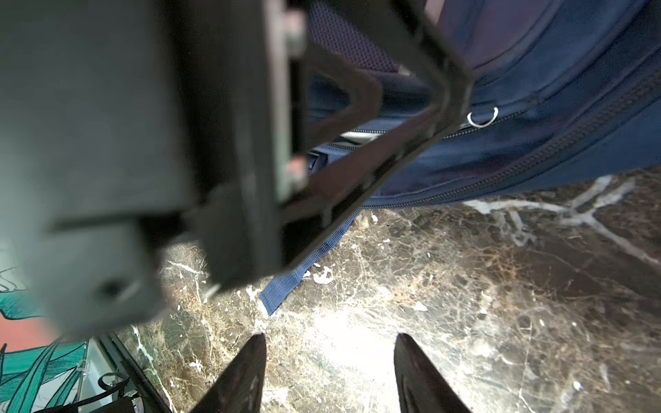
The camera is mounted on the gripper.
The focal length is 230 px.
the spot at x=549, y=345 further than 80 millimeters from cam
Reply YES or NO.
YES

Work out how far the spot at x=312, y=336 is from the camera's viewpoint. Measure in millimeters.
The depth is 214 millimeters.

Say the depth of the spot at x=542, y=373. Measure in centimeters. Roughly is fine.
13 centimeters from the camera.

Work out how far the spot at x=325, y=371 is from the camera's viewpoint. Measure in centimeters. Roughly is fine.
I'd estimate 20 centimeters.

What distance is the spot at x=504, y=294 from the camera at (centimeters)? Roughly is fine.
Somewhere near 14 centimeters.

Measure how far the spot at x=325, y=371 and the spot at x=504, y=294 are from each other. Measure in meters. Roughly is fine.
Just about 0.15 meters.

